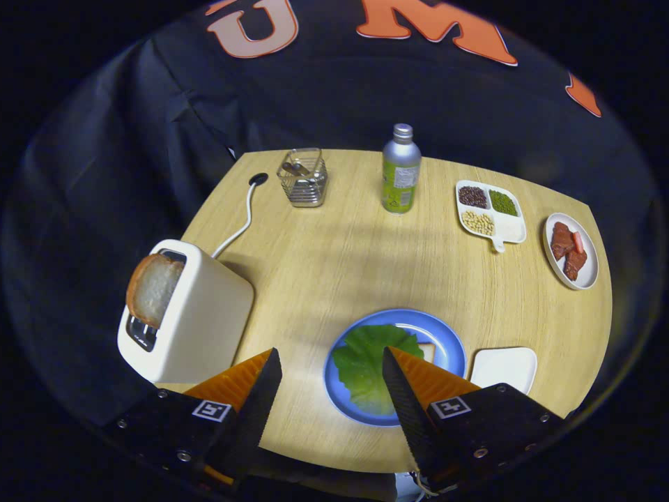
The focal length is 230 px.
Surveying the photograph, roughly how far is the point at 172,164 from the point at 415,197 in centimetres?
89.2

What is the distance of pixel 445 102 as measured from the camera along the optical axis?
385 millimetres

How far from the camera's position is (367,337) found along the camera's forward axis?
300mm

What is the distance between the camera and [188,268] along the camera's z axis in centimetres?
23.8

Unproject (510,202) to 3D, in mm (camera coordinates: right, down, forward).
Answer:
(408, -134, 404)

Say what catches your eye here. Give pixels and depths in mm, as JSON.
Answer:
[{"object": "blue plate", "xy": [447, 339], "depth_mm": 279}, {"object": "round wooden table", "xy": [325, 258], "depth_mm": 406}]

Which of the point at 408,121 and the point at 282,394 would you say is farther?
the point at 408,121

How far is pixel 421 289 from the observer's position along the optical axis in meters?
0.346

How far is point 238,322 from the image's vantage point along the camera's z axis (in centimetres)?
32.6

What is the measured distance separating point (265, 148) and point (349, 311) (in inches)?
34.53

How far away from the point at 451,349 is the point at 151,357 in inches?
15.76

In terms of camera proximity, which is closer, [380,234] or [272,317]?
[272,317]

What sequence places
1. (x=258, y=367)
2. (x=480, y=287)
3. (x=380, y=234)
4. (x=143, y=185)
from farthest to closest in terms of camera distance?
(x=143, y=185)
(x=380, y=234)
(x=480, y=287)
(x=258, y=367)

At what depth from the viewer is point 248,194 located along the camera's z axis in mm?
521

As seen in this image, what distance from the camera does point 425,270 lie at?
363 millimetres

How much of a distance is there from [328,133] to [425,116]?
34.1 cm

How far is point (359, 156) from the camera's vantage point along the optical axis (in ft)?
1.857

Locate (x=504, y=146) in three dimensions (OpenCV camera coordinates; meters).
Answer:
(0.445, -0.323, 0.412)
